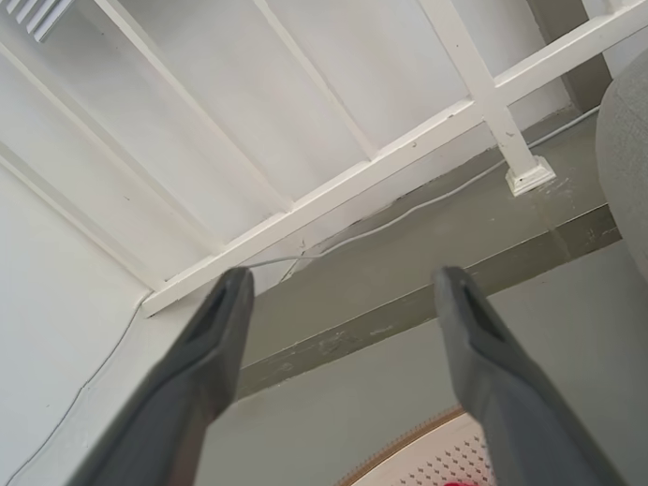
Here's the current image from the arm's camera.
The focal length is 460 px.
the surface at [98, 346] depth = 40.7 in
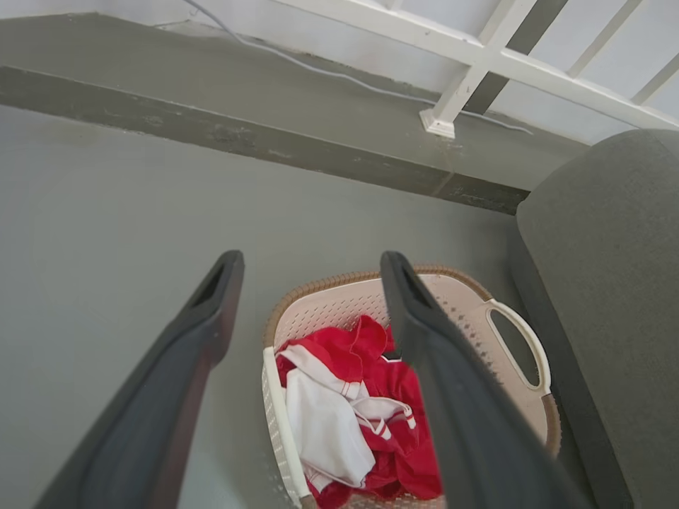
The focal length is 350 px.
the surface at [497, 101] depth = 37.2 in
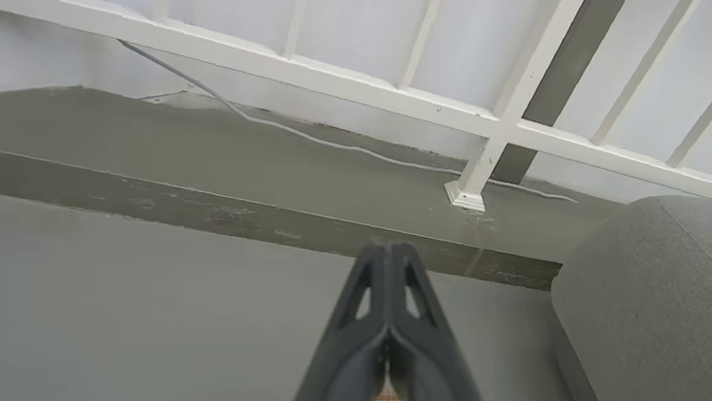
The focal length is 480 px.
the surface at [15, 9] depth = 26.9 in
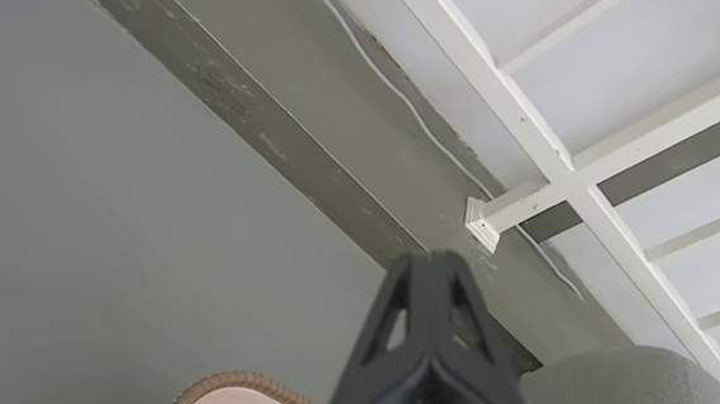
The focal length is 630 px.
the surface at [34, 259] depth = 20.8 in
